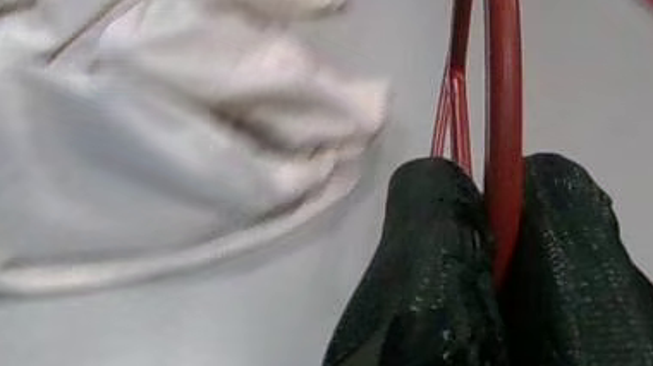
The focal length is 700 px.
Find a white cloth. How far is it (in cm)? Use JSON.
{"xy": [179, 133], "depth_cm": 29.8}
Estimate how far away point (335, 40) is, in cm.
52.2
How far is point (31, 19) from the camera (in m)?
0.34
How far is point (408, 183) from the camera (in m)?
0.08
